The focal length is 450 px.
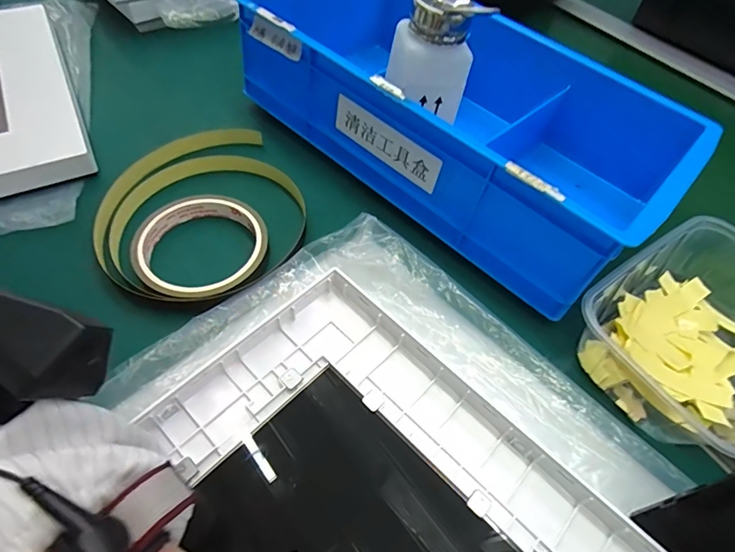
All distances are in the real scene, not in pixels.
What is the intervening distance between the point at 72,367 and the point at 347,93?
255mm

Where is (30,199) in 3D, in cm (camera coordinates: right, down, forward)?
(-25.5, -5.8, 33.9)

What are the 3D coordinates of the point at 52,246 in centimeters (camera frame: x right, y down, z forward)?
(-22.2, -2.0, 31.5)

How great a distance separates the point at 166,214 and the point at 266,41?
156mm

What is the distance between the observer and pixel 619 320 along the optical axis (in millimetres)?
302

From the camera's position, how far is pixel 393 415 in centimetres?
25.4

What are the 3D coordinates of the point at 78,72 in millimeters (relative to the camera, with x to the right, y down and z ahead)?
(-276, -195, 427)

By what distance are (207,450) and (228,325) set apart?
0.250ft

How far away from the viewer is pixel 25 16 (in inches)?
17.58

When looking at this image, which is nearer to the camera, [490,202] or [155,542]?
[155,542]

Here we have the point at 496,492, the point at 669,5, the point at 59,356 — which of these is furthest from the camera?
the point at 669,5

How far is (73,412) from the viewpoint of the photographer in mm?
169

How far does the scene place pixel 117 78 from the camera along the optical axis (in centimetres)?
44.5

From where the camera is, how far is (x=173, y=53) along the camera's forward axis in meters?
0.473

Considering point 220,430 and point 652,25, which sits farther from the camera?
point 652,25

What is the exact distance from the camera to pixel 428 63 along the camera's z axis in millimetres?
298

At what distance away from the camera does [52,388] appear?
0.160 meters

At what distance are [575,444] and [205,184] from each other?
0.327 metres

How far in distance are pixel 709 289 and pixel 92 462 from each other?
15.85 inches

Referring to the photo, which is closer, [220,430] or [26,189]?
[220,430]

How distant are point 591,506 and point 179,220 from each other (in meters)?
0.319

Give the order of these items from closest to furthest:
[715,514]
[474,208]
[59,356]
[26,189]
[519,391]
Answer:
[59,356] < [715,514] < [519,391] < [474,208] < [26,189]

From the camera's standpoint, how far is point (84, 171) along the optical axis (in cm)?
35.1
